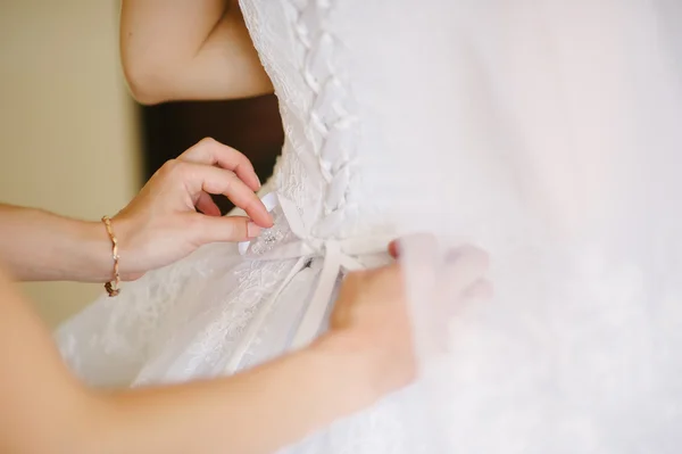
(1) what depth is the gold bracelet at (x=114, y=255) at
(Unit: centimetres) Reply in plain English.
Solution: In camera coordinates, the gold bracelet at (x=114, y=255) has a depth of 75.7 centimetres.
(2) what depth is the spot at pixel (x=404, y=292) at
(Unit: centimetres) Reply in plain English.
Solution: In camera coordinates, the spot at pixel (x=404, y=292) has a depth of 65.3 centimetres.
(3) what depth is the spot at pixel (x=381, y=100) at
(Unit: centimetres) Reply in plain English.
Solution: In camera coordinates, the spot at pixel (x=381, y=100) has a depth of 69.4 centimetres.
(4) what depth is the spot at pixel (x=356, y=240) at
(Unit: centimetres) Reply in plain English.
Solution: In camera coordinates, the spot at pixel (x=356, y=240) has a depth of 71.7 centimetres.
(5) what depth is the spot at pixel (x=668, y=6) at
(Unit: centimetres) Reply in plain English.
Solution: In camera coordinates, the spot at pixel (x=668, y=6) has a depth of 65.2 centimetres.
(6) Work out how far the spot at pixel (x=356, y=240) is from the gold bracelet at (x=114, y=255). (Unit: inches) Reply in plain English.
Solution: Straight-line distance, the spot at pixel (x=356, y=240) to the gold bracelet at (x=114, y=255): 7.4 inches.
